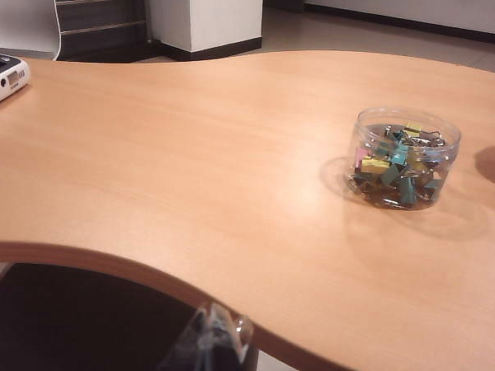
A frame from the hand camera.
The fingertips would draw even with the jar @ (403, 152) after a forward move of 9.8 inches.
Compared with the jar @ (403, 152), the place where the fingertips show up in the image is lower.
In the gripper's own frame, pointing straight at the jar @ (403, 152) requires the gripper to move down.
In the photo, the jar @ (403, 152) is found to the right of the gripper.
